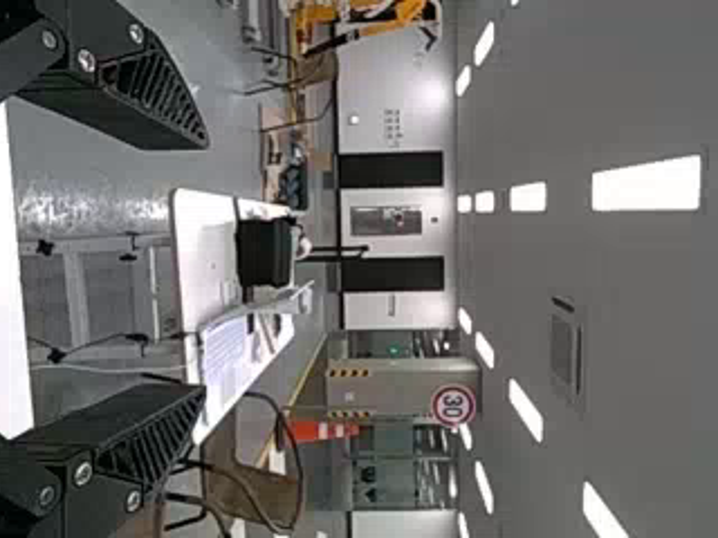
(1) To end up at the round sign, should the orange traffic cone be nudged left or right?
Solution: right
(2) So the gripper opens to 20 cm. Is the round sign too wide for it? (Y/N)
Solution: Y
